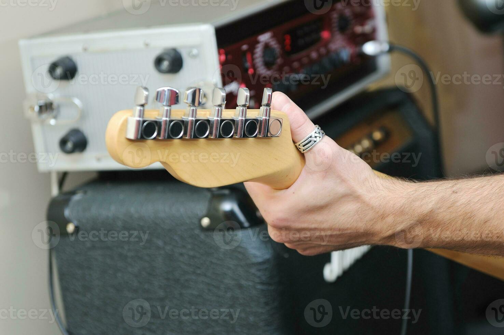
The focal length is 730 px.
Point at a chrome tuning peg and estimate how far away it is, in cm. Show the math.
Pixel: (138, 119)
Edges: (140, 86), (140, 139)
Size in pixels = 139 − 86 = 53 px
Real size ≈ 3.5 cm
Depth = focal length × real size / size in pixels = 730 × 3.5 / 53 = 48.2 cm
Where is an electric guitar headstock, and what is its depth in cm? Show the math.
Pixel: (206, 139)
Edges: (108, 126), (303, 156)
Size in pixels = √((303 − 108)² + (156 − 126)²) = 197 px
Real size ≈ 14.3 cm
Depth = focal length × real size / size in pixels = 730 × 14.3 / 197 = 53.0 cm
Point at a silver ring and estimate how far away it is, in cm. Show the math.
Pixel: (311, 139)
Edges: (299, 150), (322, 130)
Size in pixels = √((322 − 299)² + (150 − 130)²) = 30 px
Real size ≈ 2.6 cm
Depth = focal length × real size / size in pixels = 730 × 2.6 / 30 = 63.3 cm
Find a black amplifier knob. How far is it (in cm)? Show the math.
Pixel: (169, 61)
Edges: (154, 65), (181, 58)
Size in pixels = √((181 − 154)² + (65 − 58)²) = 28 px
Real size ≈ 2.6 cm
Depth = focal length × real size / size in pixels = 730 × 2.6 / 28 = 67.8 cm
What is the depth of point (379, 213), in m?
0.652
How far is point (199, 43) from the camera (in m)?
0.674
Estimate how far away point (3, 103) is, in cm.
80.7
